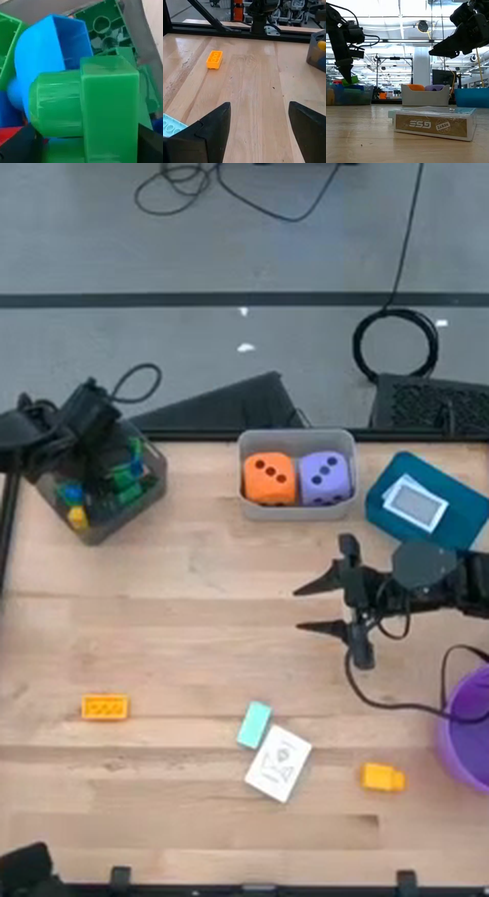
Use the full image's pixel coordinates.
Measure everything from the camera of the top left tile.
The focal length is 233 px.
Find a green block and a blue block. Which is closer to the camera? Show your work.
Green block: pixel (86, 121), depth ≈ 8.0 cm
Blue block: pixel (57, 41), depth ≈ 11.8 cm
Depths: 8.0 < 11.8
Answer: green block
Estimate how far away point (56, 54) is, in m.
0.118
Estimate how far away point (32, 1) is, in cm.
20.7
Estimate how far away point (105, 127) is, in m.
0.079
